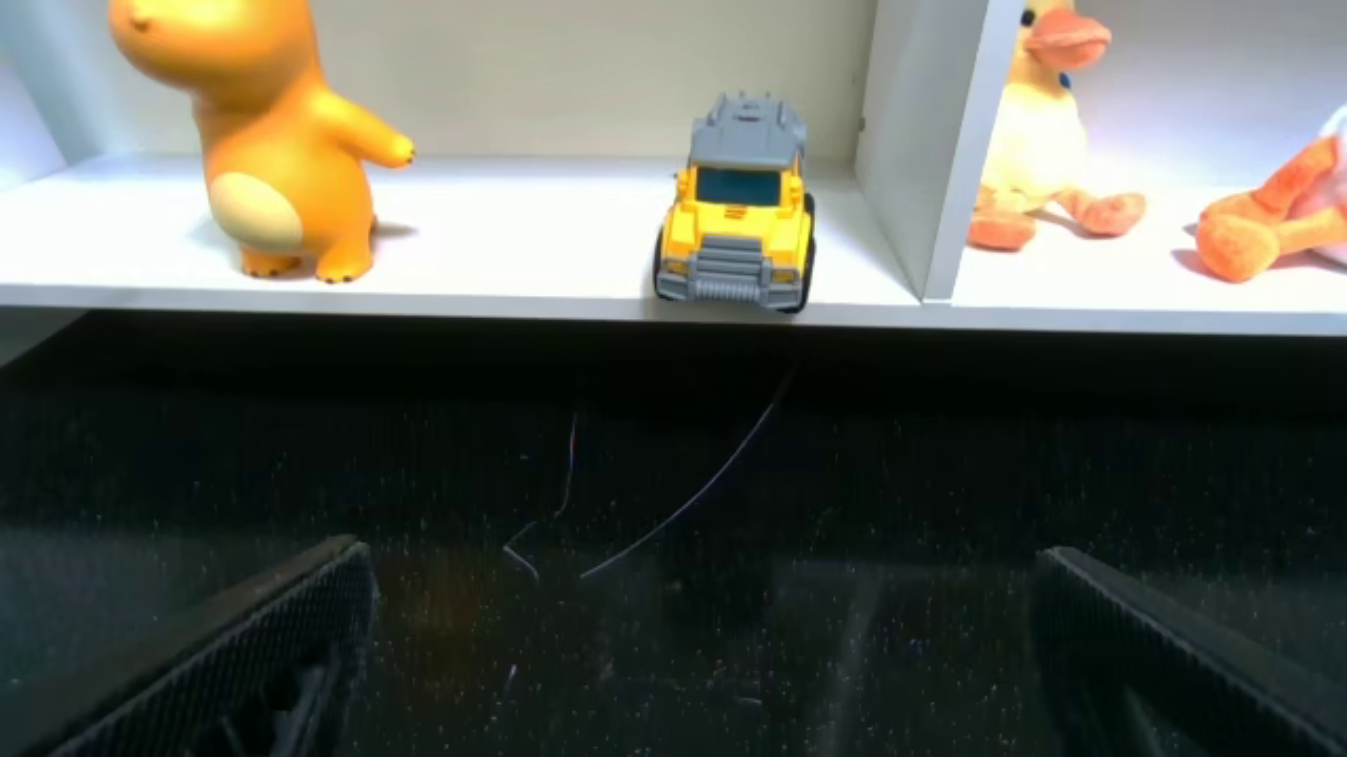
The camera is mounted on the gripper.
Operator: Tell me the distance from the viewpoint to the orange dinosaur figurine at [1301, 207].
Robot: Depth: 305 mm.
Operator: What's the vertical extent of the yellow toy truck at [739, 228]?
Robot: I'd say 71 mm.
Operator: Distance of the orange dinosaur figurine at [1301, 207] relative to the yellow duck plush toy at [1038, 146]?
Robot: About 113 mm.
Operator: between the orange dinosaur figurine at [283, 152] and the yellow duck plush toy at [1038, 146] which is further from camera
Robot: The yellow duck plush toy is deeper.
